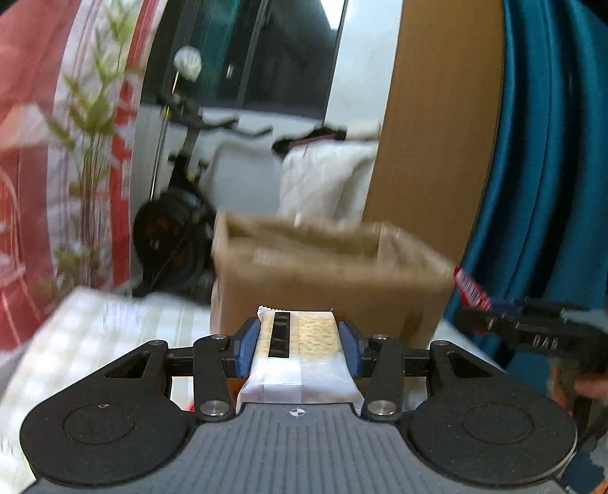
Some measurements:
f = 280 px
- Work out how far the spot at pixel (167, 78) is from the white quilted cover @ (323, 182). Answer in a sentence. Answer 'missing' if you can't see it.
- The straight-line distance between the spot at pixel (167, 78) and the white quilted cover @ (323, 182) is 1281 mm.
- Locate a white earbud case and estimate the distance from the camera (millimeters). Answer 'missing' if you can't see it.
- missing
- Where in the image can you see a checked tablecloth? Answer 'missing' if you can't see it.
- (99, 323)
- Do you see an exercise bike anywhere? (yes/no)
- Yes.
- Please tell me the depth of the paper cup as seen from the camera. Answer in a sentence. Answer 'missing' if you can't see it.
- missing
